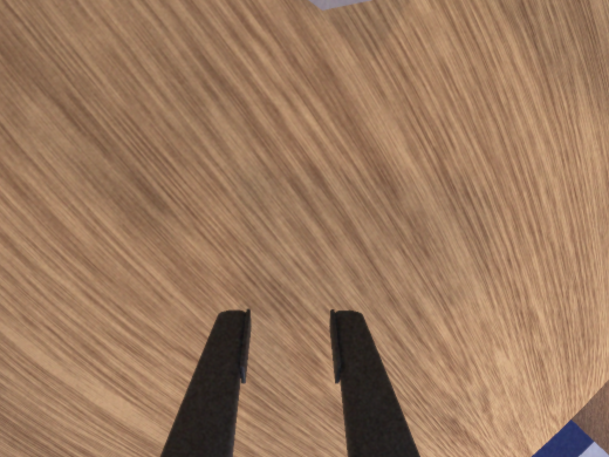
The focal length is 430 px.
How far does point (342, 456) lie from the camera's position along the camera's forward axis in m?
0.16

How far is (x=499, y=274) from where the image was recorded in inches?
5.89

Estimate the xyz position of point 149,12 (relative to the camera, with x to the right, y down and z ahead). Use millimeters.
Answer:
(-33, -47, 81)

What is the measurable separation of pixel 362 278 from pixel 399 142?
0.04 metres

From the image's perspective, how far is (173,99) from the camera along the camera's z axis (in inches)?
3.56

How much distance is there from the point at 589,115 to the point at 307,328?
13.2cm

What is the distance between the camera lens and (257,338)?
0.403ft

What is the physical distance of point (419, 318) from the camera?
0.14m

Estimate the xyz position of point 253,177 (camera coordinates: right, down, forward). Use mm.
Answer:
(-12, -12, 104)

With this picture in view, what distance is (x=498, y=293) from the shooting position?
0.504 ft

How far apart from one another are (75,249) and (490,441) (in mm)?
226

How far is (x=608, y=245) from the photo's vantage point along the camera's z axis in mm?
175

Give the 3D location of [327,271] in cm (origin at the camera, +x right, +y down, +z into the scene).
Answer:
(0.7, 1.2, 12.2)

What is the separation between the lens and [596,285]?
7.24 inches

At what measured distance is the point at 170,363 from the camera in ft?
0.38
